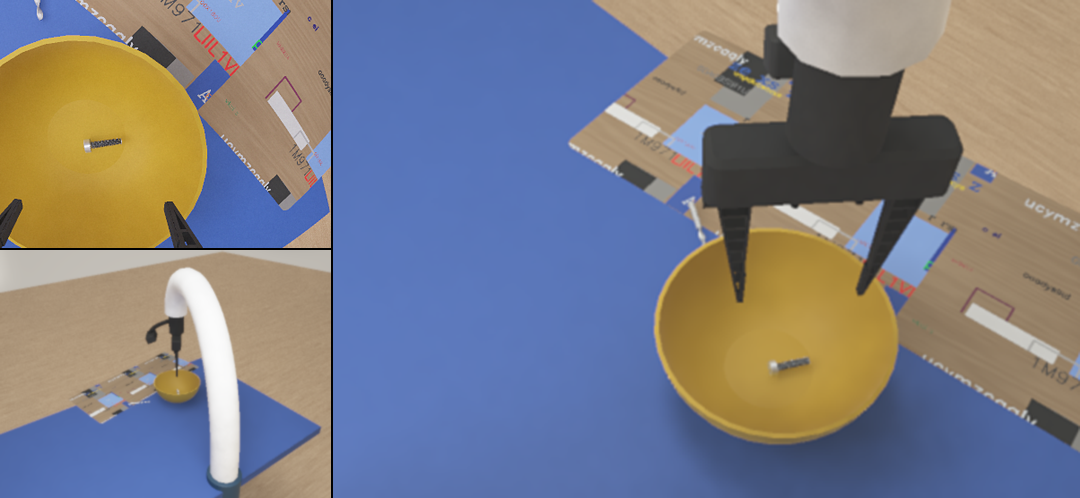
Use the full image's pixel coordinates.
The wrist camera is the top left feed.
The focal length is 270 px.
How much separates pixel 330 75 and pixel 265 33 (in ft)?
0.294

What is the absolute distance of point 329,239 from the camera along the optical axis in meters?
1.310

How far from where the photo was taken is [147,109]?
0.670 feet

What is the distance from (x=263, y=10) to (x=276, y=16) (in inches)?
0.54

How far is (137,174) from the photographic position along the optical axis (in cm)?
22.2

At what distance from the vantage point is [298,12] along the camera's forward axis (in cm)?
21.9

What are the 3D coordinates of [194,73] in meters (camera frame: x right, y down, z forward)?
(0.024, -0.041, 0.219)

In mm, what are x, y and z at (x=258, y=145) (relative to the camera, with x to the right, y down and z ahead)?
(88, 19, 250)

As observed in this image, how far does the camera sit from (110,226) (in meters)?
0.208

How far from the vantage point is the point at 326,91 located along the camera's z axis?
0.247 meters

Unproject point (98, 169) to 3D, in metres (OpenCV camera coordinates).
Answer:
(-0.057, 0.039, 0.225)

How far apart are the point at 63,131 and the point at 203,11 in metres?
0.149

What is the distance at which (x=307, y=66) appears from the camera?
0.773ft

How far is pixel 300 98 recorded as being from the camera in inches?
9.59

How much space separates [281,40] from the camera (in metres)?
0.224
